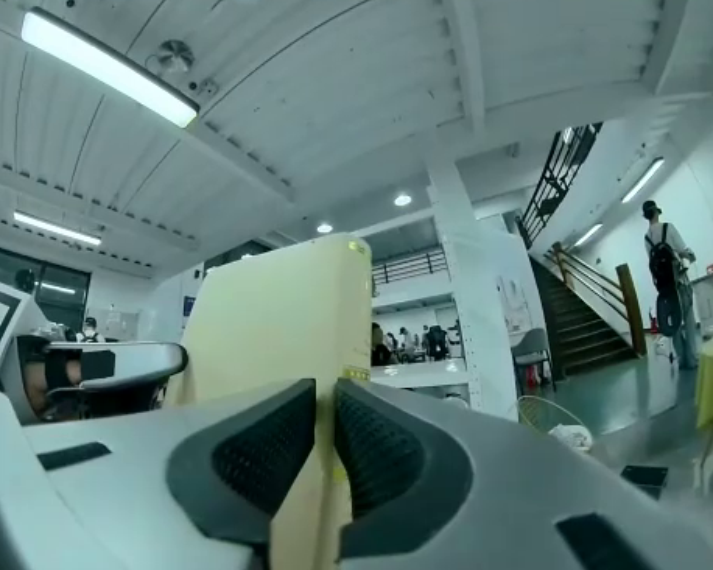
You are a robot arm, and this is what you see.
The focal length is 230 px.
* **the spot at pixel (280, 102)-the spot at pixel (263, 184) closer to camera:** the spot at pixel (280, 102)
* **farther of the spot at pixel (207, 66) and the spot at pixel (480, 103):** the spot at pixel (480, 103)
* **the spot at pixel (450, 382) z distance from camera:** 3.4 feet
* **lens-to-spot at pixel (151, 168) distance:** 5.3 feet
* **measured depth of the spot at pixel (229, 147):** 5.3 feet
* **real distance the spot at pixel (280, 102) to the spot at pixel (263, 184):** 2.6 feet
